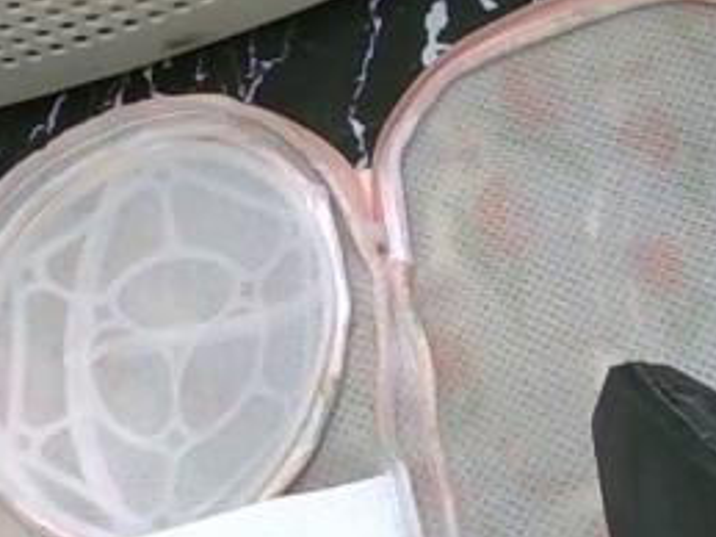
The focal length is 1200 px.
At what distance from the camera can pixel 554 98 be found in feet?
1.361

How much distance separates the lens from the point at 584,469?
1.223 feet

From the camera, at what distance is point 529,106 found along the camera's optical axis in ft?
1.368

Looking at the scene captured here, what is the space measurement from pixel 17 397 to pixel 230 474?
8.7 cm

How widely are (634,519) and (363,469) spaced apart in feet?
0.804

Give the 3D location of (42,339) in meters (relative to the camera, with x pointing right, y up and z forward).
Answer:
(-0.114, -0.025, 0.430)

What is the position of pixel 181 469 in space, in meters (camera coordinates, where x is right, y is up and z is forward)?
(-0.060, -0.067, 0.403)

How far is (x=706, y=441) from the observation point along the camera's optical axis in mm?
116

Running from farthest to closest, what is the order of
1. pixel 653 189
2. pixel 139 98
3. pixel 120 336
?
pixel 139 98
pixel 120 336
pixel 653 189

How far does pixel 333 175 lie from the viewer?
402mm

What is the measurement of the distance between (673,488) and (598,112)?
0.299 metres

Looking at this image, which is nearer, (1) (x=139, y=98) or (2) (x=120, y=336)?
(2) (x=120, y=336)

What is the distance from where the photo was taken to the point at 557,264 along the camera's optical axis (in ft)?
1.312

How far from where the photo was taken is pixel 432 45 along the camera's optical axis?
17.50 inches

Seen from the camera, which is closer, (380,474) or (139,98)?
(380,474)

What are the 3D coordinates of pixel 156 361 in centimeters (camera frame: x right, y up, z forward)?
(-7.2, -3.3, 42.2)

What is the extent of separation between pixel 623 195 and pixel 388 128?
8.2cm

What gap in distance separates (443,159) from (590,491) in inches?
4.88

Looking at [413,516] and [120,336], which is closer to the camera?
[413,516]

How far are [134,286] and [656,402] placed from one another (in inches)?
12.70

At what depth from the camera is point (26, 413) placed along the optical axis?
0.419 meters

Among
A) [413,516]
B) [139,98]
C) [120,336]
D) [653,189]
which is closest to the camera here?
[413,516]

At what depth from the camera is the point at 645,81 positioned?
1.321 feet
